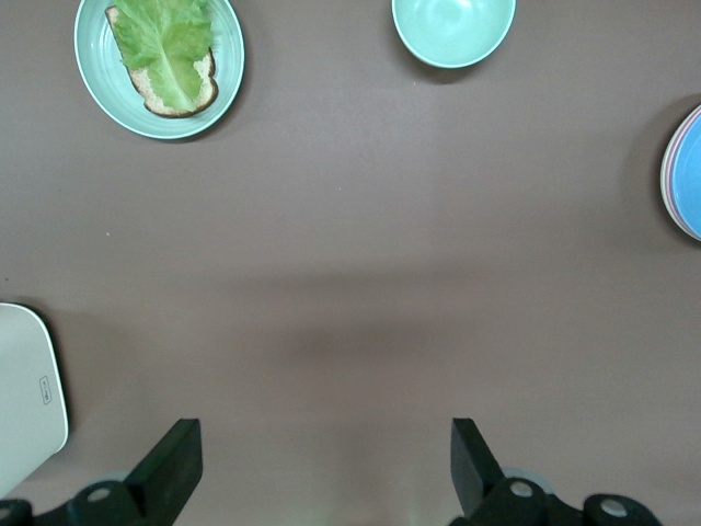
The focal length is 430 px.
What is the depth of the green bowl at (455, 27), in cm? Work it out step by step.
True size ≈ 11.9 cm
Opposite edges: (399, 34), (506, 34)
Size in the image = 506 - 399 = 107 px
Distance from the camera = focal length · true size / size in the image = 430 · 11.9 / 107 = 47.8 cm
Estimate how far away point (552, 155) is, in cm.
53.9
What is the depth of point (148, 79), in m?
0.50
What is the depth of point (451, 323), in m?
0.59
